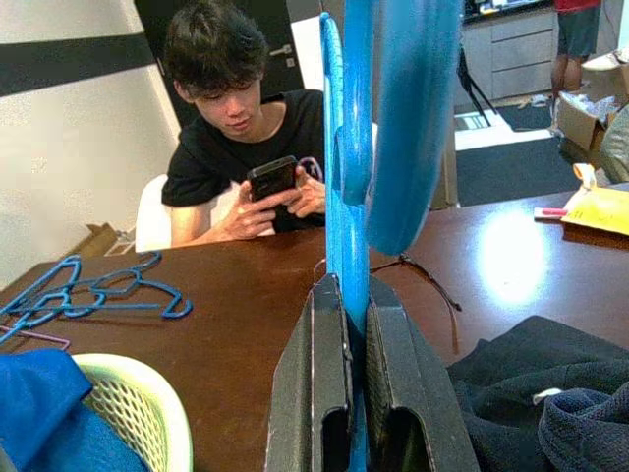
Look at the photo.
How far does the spot at 521,441 sit from the spot at 27,349?
(a) 578mm (b) 192mm (c) 400mm (d) 277mm
Answer: (a)
From the camera's point of view, which is nearer: the spot at 520,414 or the spot at 521,441?
(a) the spot at 520,414 (b) the spot at 521,441
Answer: (b)
Say the depth of the spot at 371,125.
(a) 81mm (b) 53mm
Answer: (a)
